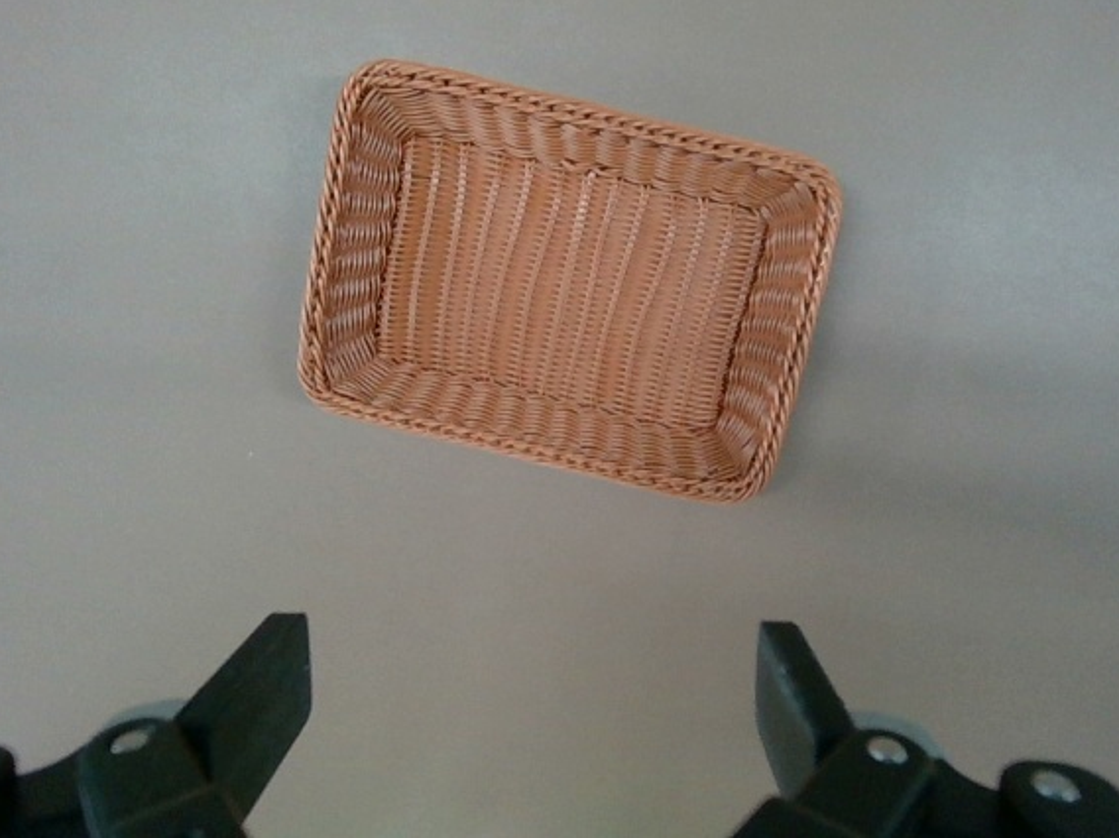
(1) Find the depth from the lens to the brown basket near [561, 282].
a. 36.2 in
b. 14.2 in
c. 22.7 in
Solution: c
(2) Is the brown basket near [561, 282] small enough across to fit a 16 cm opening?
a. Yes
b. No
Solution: b
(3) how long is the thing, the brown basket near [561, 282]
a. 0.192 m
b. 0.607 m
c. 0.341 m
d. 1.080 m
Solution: c
